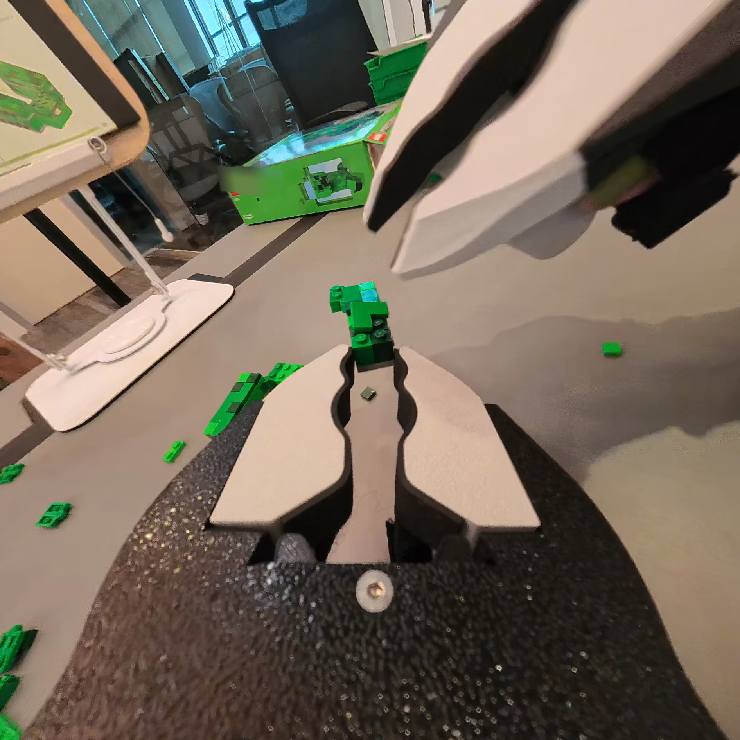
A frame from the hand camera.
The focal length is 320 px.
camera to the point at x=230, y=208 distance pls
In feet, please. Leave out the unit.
9.6
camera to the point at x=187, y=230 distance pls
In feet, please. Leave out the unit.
10.7
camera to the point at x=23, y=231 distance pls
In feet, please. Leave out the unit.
8.5
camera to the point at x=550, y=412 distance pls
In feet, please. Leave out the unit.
0.6
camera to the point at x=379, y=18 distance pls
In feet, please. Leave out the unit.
10.6
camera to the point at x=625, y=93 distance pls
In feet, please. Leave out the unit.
0.2
